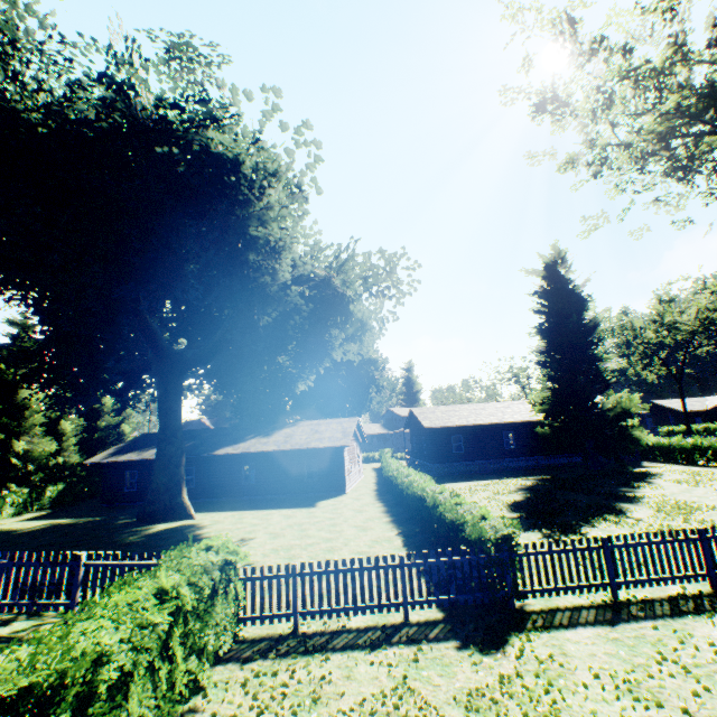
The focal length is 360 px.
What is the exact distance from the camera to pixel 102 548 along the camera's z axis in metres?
16.3

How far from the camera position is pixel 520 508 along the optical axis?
18156 mm

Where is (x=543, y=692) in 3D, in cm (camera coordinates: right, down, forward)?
(294, 531, 569)

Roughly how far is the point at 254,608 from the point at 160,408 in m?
18.3

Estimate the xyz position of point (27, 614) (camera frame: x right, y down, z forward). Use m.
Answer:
(-8.04, 6.21, 8.70)

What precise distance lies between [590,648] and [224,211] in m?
18.8

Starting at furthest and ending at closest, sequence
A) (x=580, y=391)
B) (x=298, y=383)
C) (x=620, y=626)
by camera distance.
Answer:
(x=580, y=391)
(x=298, y=383)
(x=620, y=626)

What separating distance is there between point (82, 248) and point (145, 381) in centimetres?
1189

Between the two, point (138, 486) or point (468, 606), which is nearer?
point (468, 606)

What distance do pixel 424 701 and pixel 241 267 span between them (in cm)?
1734

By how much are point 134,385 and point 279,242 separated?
1732 centimetres

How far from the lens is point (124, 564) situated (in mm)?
8258

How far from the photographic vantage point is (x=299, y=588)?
10.4 m

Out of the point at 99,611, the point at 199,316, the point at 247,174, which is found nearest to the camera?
the point at 99,611

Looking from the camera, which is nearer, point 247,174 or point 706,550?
point 706,550

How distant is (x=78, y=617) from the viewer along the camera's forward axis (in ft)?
16.4

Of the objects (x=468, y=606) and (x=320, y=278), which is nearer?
(x=468, y=606)

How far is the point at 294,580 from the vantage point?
8.28m

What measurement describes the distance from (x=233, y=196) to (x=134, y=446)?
24975 millimetres

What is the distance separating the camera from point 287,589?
832 centimetres

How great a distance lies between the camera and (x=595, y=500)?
18984 mm

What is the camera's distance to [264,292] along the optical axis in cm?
1839

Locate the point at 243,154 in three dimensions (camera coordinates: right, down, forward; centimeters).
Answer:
(-506, -901, 1580)
